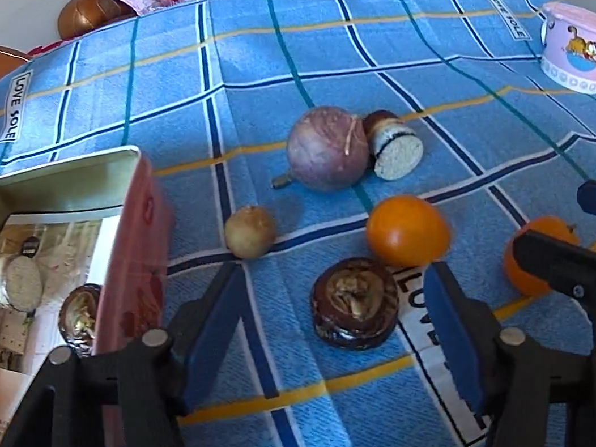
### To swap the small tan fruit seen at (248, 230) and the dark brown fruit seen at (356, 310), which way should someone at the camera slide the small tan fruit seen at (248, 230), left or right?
right

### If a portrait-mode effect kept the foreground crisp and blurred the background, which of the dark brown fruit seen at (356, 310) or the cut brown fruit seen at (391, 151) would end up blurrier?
the cut brown fruit

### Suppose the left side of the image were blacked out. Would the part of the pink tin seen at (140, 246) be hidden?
yes

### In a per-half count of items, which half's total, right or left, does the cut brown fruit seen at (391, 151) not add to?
left

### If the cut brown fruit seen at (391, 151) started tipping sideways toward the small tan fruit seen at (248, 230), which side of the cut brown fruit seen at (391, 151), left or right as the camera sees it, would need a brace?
left

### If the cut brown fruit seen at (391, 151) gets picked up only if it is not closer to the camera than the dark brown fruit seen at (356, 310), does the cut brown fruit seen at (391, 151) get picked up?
yes

